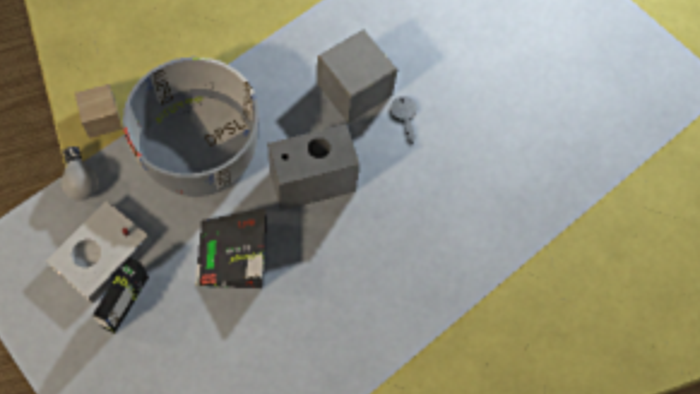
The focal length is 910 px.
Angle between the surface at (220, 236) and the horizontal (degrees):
32
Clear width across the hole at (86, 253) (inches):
1
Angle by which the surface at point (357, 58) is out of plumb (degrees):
90
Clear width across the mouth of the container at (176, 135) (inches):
4
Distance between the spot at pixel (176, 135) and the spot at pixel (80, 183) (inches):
4
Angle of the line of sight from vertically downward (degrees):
23
